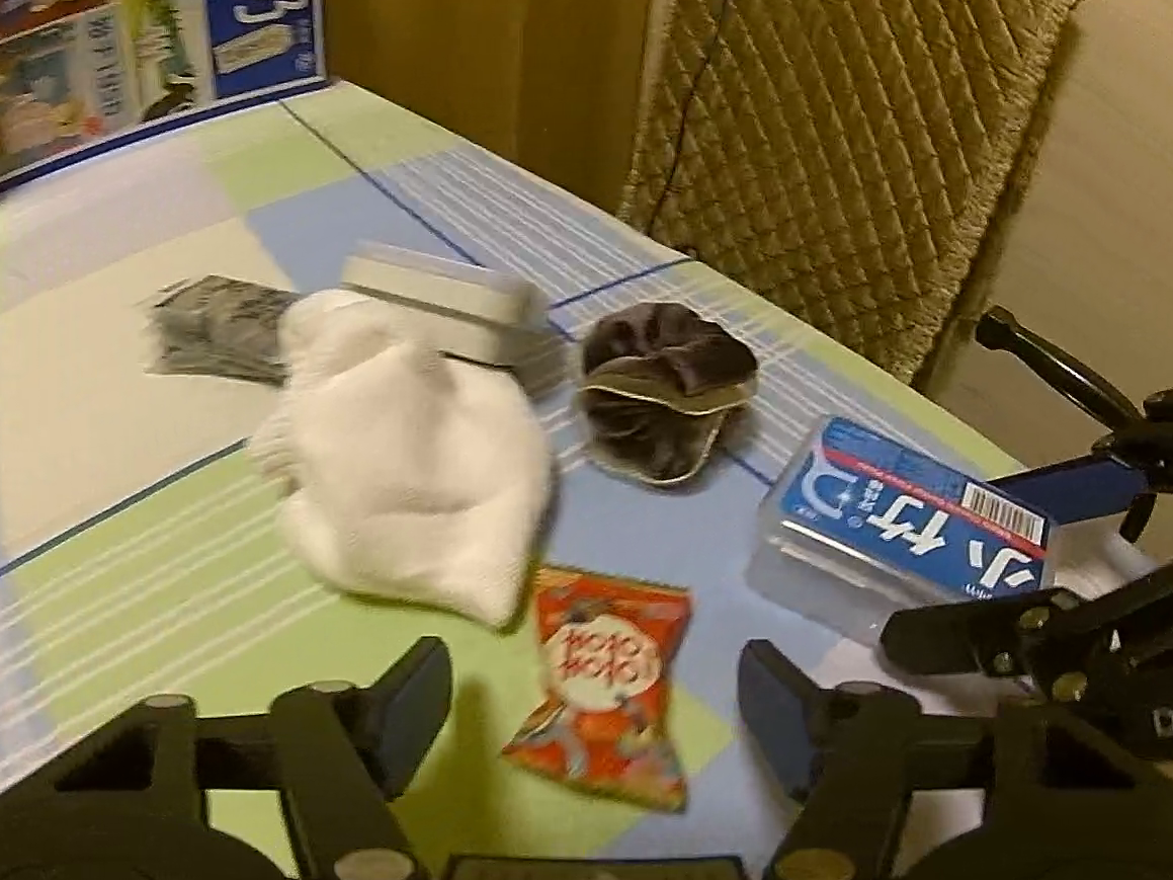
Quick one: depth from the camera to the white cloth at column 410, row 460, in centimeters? about 19.1cm
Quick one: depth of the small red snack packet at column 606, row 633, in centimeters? about 17.9cm
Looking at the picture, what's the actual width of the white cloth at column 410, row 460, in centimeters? about 8.0cm
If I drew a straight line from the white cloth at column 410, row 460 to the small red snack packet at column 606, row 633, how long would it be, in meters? about 0.066m
